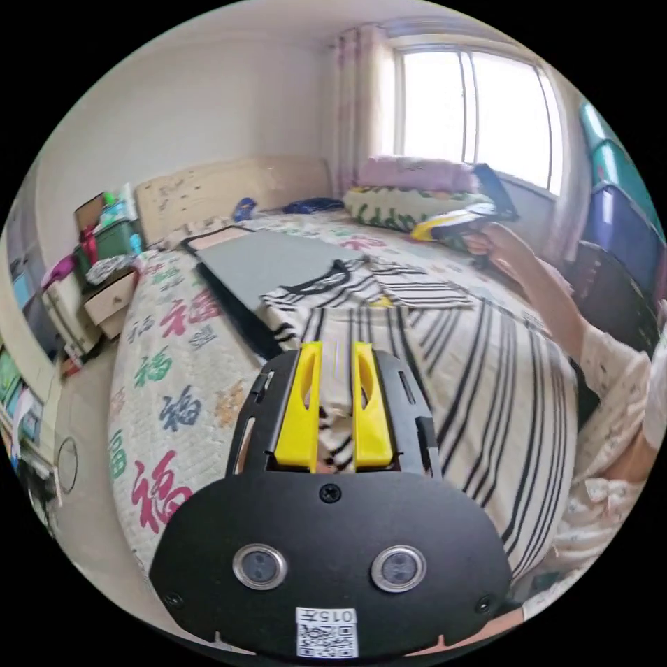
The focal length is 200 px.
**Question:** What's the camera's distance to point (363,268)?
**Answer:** Approximately 61.4 cm.

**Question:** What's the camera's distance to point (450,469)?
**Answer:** Approximately 18.2 cm.

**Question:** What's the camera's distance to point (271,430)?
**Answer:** Approximately 6.8 cm.

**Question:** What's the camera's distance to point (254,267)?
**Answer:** Approximately 65.9 cm.

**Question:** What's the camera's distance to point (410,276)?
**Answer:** Approximately 57.7 cm.

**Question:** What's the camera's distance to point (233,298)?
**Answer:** Approximately 49.7 cm.

